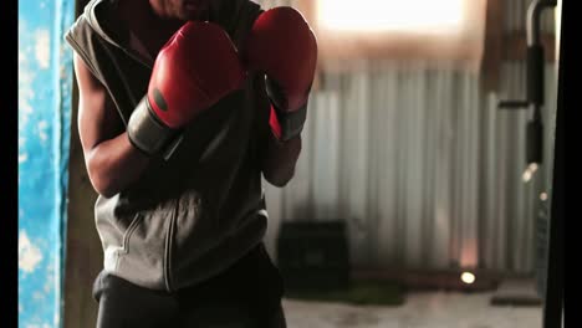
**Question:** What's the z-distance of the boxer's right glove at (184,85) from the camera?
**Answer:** Close to 193.3 centimetres.

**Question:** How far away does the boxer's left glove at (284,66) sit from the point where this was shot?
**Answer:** I'd say 201.4 centimetres.

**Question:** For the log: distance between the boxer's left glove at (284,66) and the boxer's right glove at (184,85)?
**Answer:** The distance is about 20.4 centimetres.

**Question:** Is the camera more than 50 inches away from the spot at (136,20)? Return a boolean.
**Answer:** True

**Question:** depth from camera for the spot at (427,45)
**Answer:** Close to 232.7 centimetres.

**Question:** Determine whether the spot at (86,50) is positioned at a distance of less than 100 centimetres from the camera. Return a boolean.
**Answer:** False

